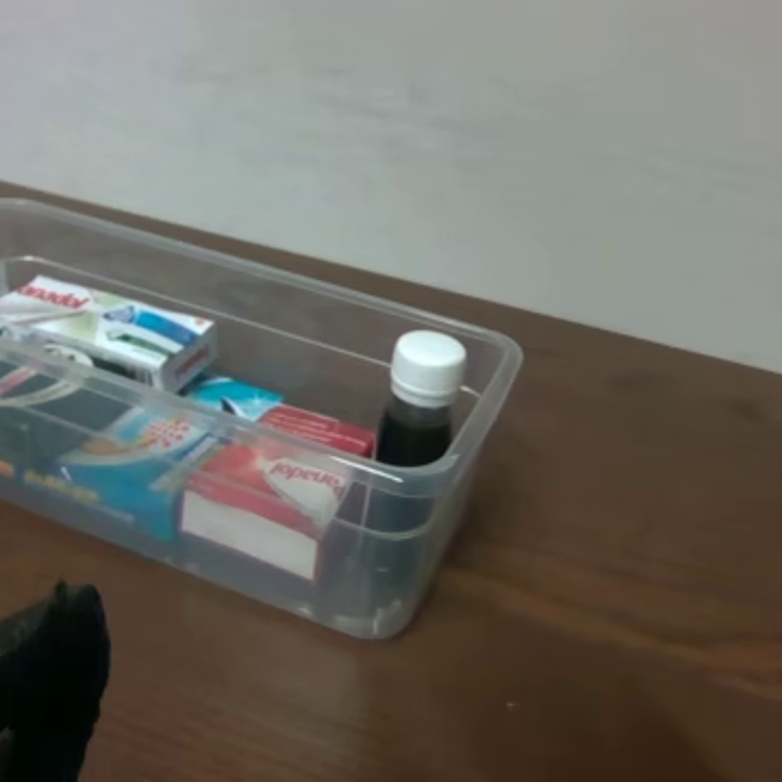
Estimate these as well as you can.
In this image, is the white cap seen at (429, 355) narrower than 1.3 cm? no
